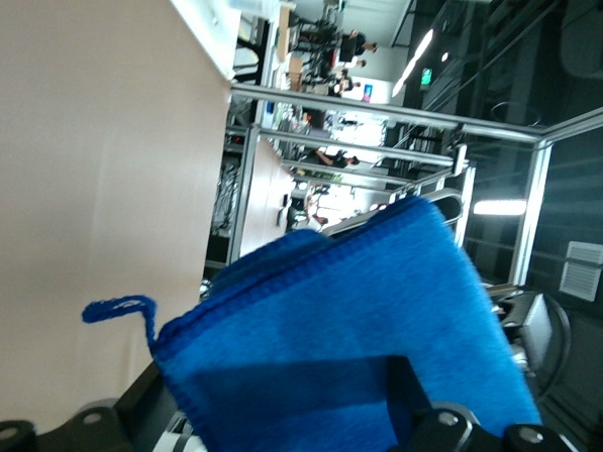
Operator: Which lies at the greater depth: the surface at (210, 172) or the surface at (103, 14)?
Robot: The surface at (210, 172).
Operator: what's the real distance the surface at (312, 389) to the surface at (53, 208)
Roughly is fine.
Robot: 63 cm.
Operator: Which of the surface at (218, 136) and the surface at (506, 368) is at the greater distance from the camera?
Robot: The surface at (218, 136).
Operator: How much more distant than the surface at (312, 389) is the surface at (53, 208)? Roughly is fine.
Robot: 48 cm.
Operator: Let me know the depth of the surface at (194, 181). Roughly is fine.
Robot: 130 cm.
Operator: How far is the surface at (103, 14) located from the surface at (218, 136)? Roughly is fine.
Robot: 83 cm.
